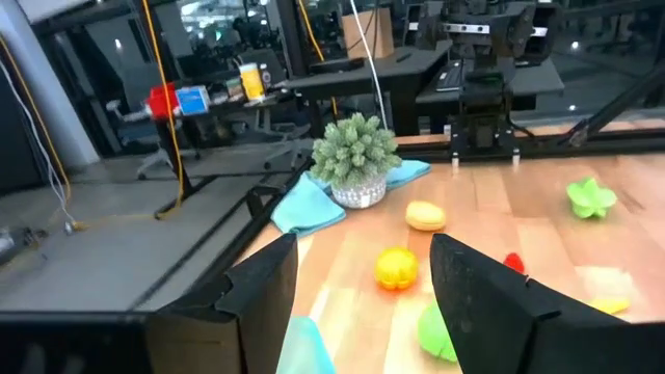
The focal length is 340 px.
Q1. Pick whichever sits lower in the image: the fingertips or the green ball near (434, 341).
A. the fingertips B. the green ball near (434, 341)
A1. B

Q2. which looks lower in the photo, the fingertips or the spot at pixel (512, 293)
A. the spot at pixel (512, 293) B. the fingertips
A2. A

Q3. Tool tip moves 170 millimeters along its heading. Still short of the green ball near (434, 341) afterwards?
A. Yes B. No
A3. B

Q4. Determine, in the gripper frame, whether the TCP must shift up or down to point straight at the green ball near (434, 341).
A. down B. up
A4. A

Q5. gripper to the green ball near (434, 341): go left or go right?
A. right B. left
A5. A

